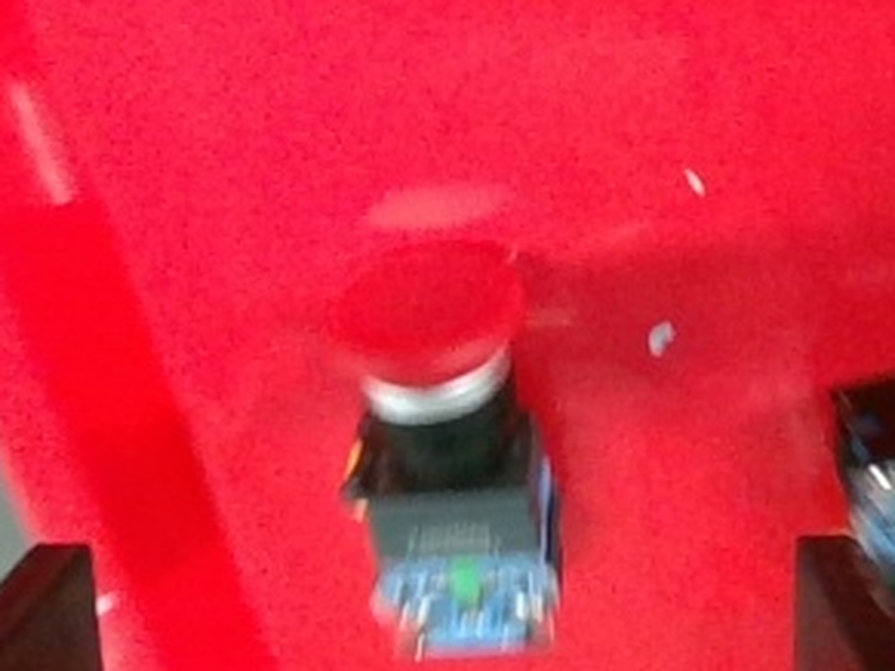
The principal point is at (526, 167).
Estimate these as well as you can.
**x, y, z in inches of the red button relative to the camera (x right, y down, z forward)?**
-0.7, 1.1, 9.4

